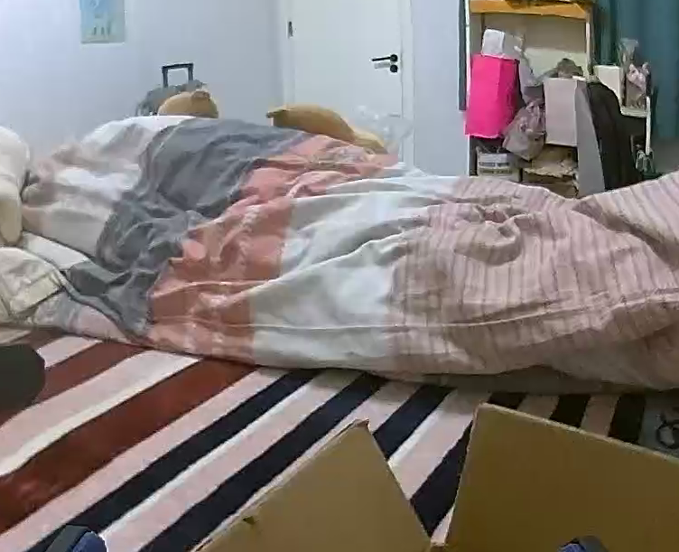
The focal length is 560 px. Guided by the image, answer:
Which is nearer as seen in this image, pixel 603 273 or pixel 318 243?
pixel 603 273

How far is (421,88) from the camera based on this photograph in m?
3.090

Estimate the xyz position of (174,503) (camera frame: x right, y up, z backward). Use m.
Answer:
(-0.131, -0.175, -0.397)

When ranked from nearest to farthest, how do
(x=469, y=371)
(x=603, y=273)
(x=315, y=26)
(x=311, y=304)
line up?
(x=603, y=273) → (x=469, y=371) → (x=311, y=304) → (x=315, y=26)

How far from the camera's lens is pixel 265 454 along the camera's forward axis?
46.1 cm

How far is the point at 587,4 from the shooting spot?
226.2 centimetres

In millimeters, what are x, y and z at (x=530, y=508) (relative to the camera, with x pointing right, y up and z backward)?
(80, -93, -205)

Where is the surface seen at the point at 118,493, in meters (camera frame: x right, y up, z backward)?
(-0.182, -0.173, -0.404)

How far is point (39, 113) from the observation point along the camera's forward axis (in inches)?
88.14

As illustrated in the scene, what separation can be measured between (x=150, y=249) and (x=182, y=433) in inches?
12.51

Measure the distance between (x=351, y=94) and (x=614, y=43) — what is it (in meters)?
1.598

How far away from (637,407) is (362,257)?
0.337m

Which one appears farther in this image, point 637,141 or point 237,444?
point 637,141

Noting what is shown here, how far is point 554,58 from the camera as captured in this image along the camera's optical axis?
2524mm

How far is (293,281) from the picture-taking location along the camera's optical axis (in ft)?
1.992

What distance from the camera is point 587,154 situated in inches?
71.05

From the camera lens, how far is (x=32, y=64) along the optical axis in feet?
7.100

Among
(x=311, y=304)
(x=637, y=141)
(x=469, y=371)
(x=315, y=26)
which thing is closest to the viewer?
(x=469, y=371)

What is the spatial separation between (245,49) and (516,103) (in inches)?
66.02

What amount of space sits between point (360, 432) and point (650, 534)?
0.126 metres

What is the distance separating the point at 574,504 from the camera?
0.639 feet

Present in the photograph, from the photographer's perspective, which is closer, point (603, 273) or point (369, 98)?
point (603, 273)
